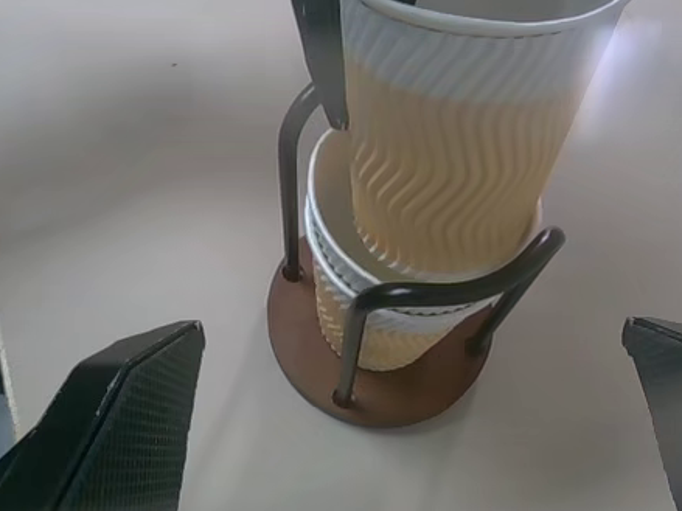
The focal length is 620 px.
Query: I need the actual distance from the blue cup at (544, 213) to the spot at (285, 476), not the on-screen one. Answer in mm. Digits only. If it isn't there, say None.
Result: None
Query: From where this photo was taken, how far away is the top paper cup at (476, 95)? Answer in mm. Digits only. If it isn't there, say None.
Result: 123
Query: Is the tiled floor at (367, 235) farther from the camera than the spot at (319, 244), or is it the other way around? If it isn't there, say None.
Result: None
